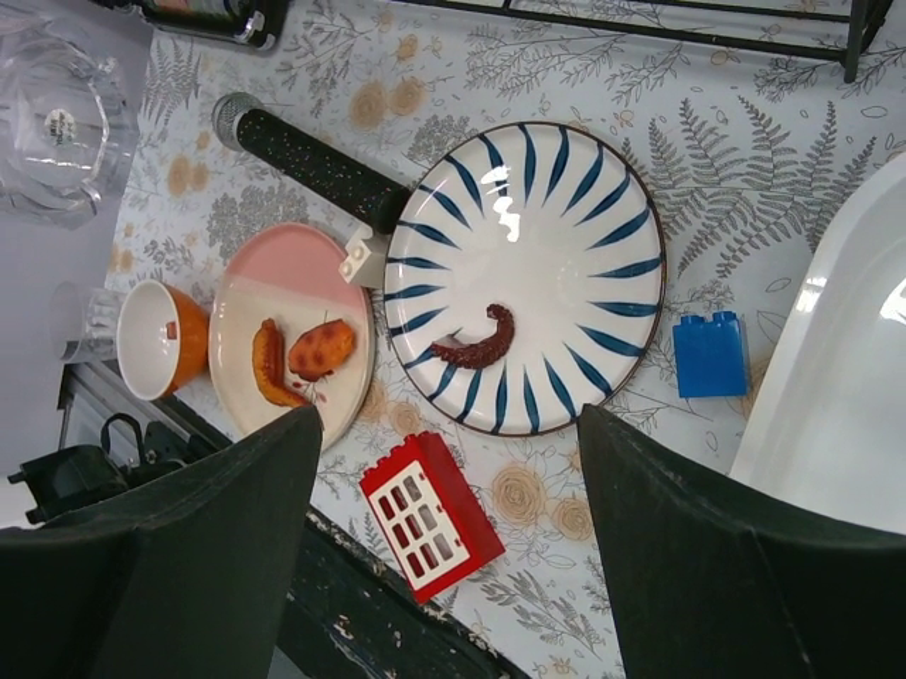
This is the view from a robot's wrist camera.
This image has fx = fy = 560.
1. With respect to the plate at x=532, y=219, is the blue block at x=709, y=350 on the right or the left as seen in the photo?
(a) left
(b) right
(b) right
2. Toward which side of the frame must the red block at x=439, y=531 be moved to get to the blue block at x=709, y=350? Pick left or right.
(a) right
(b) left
(a) right
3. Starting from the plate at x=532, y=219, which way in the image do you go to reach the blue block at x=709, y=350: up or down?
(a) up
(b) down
(b) down
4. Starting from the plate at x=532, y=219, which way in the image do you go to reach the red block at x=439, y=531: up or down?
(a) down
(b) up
(a) down
